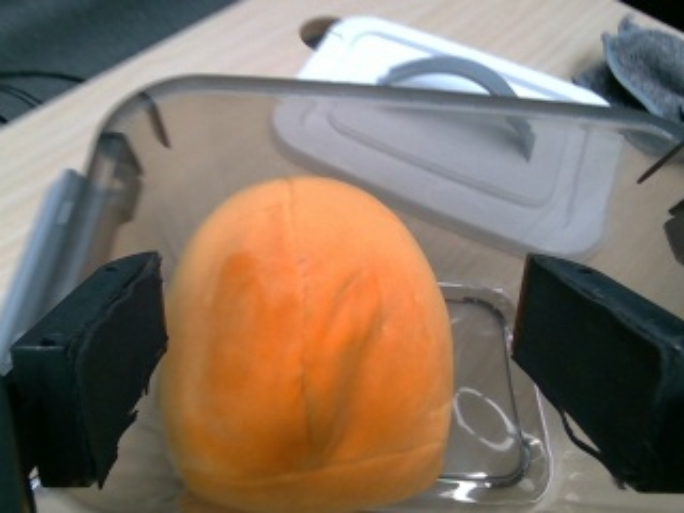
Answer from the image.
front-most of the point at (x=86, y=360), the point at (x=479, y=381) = point at (x=86, y=360)
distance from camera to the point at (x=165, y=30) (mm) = 1347
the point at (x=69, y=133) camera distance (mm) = 321
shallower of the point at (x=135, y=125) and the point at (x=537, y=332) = point at (x=537, y=332)
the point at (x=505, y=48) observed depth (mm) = 421
